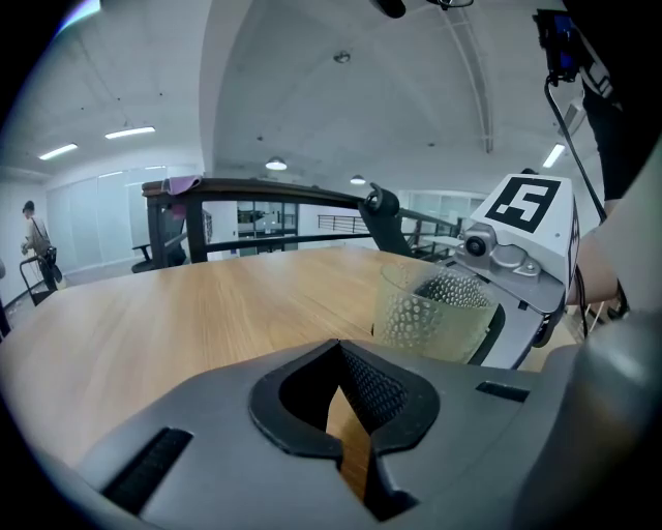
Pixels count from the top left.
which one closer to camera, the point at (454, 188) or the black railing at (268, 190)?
the black railing at (268, 190)
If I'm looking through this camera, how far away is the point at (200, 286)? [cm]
25.5 cm
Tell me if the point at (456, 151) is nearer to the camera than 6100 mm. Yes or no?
yes
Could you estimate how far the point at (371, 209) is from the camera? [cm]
75.4 cm
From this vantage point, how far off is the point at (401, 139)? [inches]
125.7 in
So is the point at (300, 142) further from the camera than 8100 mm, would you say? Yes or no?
no
